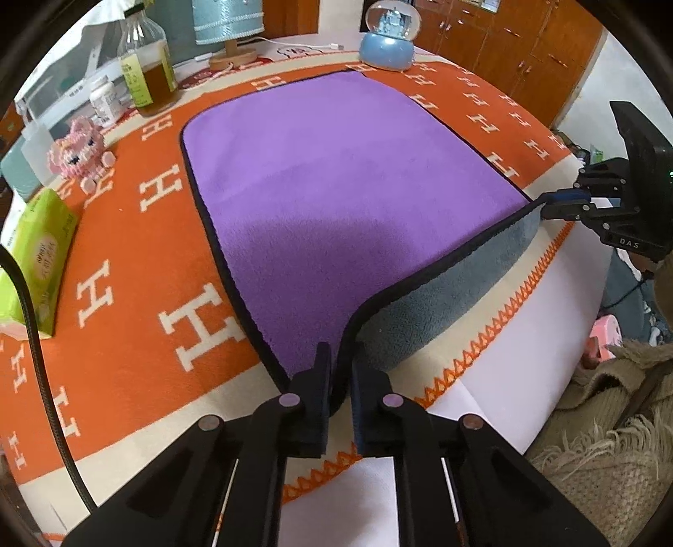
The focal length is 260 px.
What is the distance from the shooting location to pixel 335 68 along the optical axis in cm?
32.5

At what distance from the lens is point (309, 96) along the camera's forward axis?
25.5cm

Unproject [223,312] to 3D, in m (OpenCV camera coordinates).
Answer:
(-0.069, 0.017, 0.151)

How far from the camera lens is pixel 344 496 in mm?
112

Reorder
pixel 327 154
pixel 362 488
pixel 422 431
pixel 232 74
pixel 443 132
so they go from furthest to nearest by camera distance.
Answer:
pixel 232 74, pixel 443 132, pixel 327 154, pixel 362 488, pixel 422 431

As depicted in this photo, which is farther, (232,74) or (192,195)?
(232,74)

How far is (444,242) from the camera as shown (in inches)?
7.11

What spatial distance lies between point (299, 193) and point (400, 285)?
4.03 inches

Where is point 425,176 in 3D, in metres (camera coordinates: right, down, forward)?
(0.081, -0.098, 0.209)

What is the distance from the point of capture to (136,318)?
0.465 ft

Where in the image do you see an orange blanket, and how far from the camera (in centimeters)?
(125, 269), 15.5 centimeters

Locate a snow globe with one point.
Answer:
(388, 38)

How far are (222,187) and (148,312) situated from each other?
0.112 metres

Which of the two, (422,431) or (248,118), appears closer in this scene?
(422,431)

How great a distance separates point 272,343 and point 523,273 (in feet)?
0.688

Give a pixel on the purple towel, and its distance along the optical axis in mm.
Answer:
(336, 202), 186 mm

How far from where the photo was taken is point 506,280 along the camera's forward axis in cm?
17.8

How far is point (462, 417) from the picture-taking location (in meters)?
0.069

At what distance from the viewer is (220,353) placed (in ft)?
0.461

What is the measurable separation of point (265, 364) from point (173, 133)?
0.292 m
